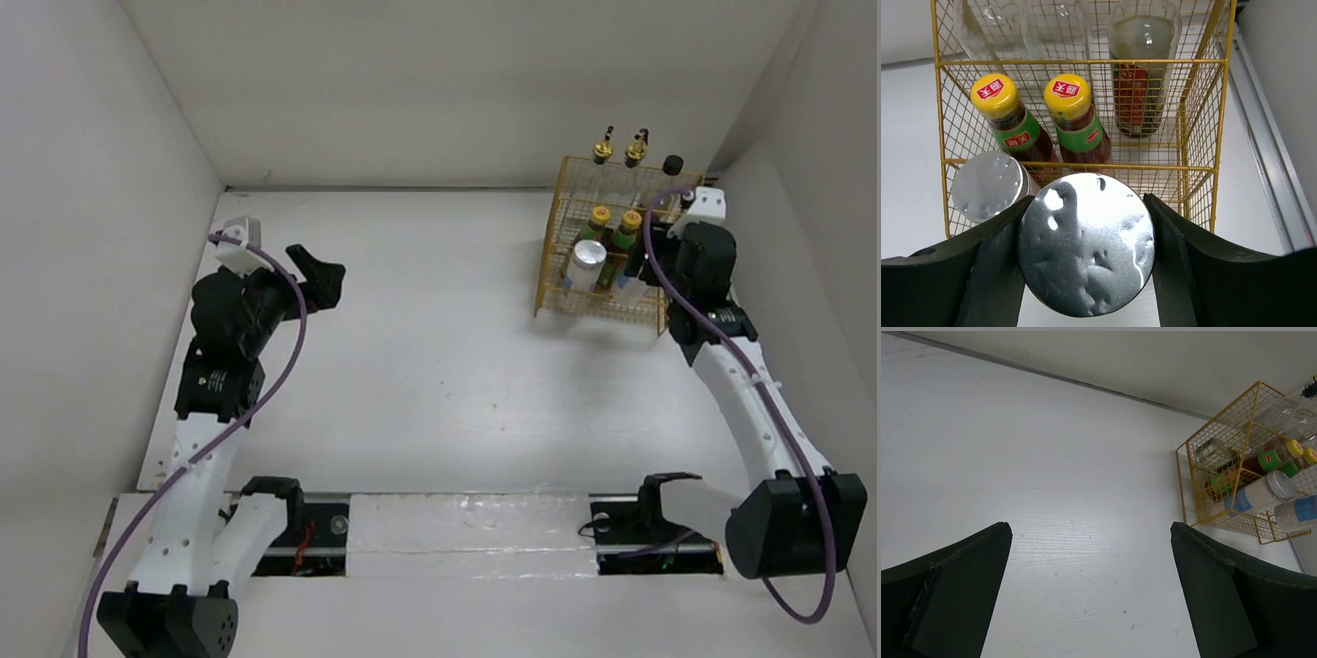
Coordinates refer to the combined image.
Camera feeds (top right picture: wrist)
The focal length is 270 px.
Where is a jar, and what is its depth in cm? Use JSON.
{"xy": [985, 185], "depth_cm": 20.6}
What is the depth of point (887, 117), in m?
0.47
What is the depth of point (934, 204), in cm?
40.3
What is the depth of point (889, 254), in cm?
38.1
